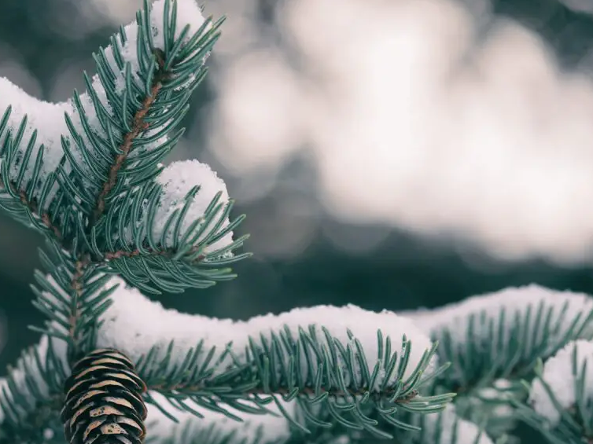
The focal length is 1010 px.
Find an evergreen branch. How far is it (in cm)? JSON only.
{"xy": [279, 361], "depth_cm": 34.5}
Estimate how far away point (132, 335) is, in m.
0.36
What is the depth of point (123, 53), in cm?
29.4
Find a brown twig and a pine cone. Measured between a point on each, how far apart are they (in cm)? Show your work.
Brown twig: pixel (124, 151), depth ≈ 30.6 cm
Pine cone: pixel (104, 411), depth ≈ 31.8 cm
Offset in the image plane ≈ 8.1 cm
Depth offset = 31.8 - 30.6 = 1.2 cm
Total distance = √(offset in the image plane² + depth offset²) = √(8.1² + 1.2²) = 8.2 cm
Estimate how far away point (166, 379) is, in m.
0.35
